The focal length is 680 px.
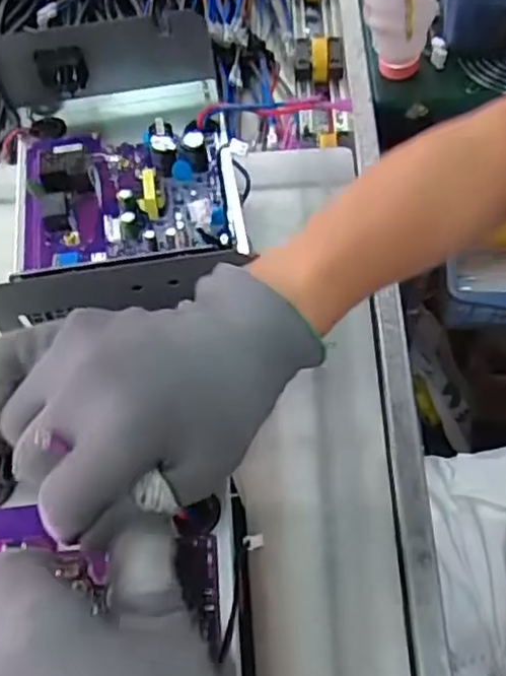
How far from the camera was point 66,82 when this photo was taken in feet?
1.535

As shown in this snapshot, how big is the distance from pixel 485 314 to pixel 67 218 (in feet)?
1.263

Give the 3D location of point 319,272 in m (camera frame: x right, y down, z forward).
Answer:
(0.032, -0.031, 0.320)

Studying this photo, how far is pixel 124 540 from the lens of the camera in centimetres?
27.1

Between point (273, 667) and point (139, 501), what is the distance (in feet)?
0.731

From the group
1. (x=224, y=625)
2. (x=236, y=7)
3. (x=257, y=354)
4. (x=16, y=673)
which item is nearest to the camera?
(x=16, y=673)

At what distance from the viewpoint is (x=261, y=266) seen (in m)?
0.318

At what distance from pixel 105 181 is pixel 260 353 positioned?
230mm

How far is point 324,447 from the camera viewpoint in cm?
51.0

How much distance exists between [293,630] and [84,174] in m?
0.329

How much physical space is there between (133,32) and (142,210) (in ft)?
0.430

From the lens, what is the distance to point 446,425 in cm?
95.3

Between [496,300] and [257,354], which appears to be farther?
[496,300]

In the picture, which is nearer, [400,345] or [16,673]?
[16,673]

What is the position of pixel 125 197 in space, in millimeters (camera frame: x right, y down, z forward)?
(-79, -88, 434)

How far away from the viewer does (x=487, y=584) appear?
0.556 m

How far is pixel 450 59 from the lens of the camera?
26.92 inches

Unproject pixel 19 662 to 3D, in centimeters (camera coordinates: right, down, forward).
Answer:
(-6.9, 9.7, 21.2)

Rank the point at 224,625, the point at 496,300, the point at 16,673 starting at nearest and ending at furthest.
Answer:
the point at 16,673, the point at 224,625, the point at 496,300

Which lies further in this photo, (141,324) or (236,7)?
(236,7)

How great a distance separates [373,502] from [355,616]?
3.11 inches

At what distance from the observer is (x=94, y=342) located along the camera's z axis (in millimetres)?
277

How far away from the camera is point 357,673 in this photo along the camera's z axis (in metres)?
0.446
